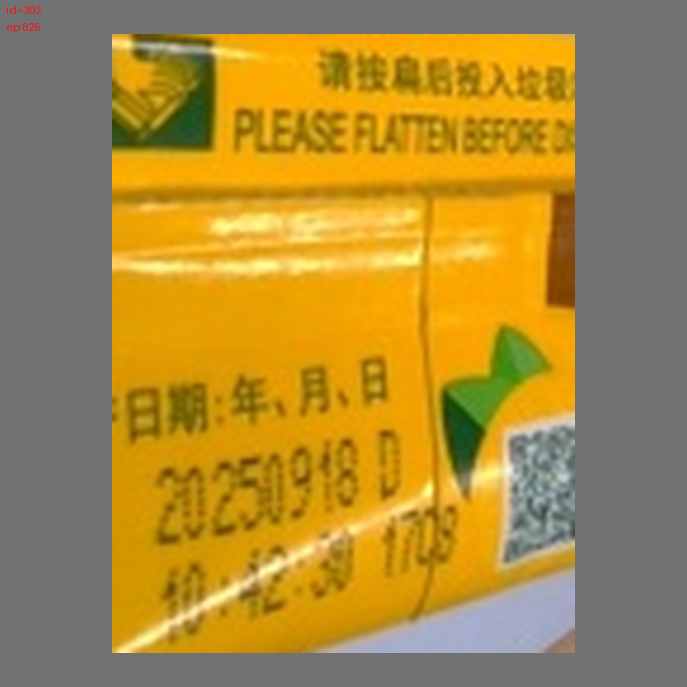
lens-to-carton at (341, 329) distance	2.9 in.
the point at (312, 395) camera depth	2.9 in.
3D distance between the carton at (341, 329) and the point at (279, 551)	0.6 in.
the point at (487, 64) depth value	3.2 in.
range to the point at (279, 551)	2.9 in.
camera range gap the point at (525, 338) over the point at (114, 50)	0.8 in.
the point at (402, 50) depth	3.0 in.
